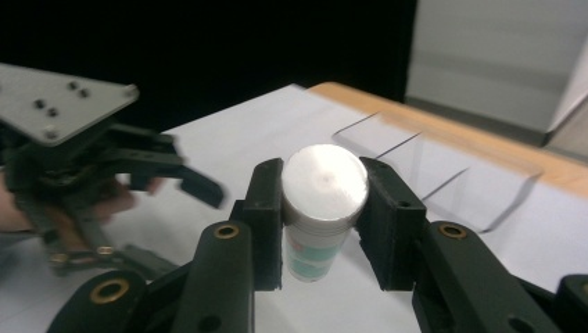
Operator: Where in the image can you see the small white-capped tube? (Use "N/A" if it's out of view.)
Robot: 319,208
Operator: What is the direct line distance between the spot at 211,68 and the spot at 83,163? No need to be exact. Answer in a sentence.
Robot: The distance is about 84 cm.
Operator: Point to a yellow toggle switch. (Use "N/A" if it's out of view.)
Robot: N/A
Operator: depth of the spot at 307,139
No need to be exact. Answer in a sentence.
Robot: The spot at 307,139 sits about 46 cm away.
